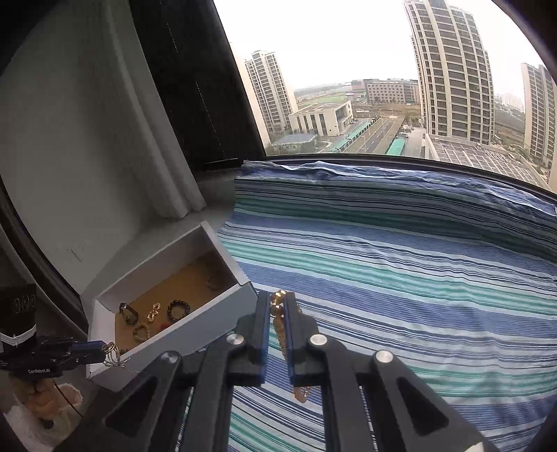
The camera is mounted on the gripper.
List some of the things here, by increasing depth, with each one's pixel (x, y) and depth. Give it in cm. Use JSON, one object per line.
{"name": "white cardboard box", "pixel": [206, 323], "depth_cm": 39.2}
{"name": "black wristwatch", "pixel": [130, 316], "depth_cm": 51.6}
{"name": "white curtain", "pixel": [160, 165], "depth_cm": 77.9}

